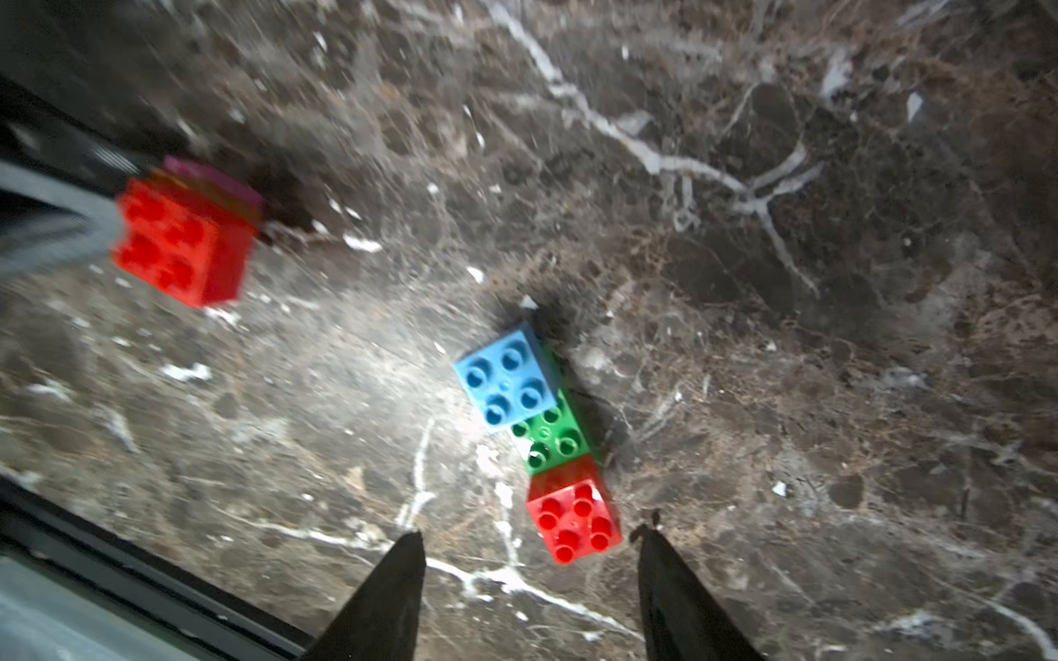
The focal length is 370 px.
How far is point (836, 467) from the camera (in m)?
0.176
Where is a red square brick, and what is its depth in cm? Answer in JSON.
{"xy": [576, 523], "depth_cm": 15.7}
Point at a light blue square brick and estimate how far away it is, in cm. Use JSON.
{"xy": [507, 377], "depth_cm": 14.6}
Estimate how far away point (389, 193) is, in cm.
17.5
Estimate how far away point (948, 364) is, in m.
0.160
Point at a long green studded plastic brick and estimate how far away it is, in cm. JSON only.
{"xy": [551, 437], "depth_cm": 17.1}
